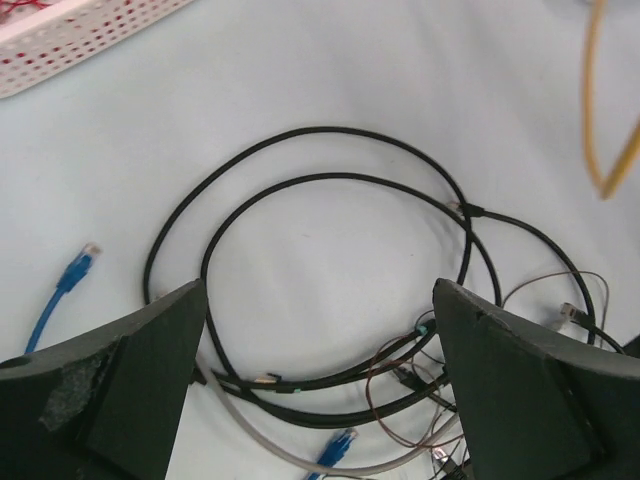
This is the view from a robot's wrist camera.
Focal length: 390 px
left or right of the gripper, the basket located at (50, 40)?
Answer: Left.
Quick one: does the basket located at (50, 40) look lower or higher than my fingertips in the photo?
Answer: Higher.
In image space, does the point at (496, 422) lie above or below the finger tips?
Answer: Below.
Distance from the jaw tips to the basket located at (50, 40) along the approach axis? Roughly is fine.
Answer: 24 cm.
